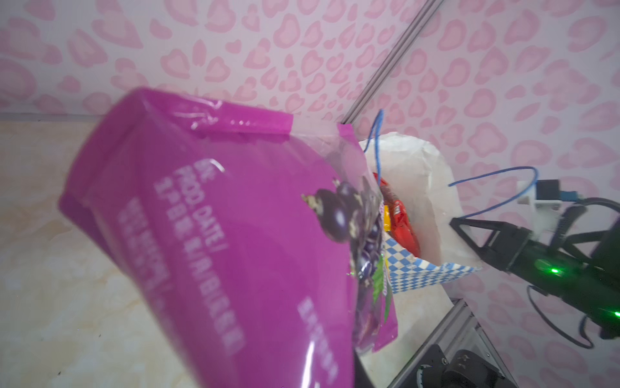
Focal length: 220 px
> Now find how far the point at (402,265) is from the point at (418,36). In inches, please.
28.1
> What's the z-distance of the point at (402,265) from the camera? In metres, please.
0.307
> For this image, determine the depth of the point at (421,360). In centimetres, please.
51.3
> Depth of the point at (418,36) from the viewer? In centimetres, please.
68.5
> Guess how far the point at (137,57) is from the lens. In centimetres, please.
43.4
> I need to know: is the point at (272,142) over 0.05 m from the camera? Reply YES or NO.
YES
